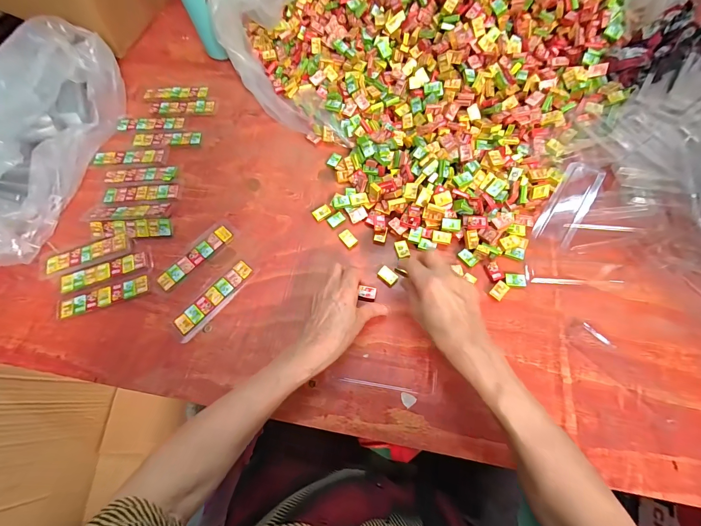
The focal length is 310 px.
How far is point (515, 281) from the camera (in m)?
0.411
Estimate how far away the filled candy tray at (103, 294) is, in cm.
43.3
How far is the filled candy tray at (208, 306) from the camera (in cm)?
42.7
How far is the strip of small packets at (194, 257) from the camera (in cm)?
45.3
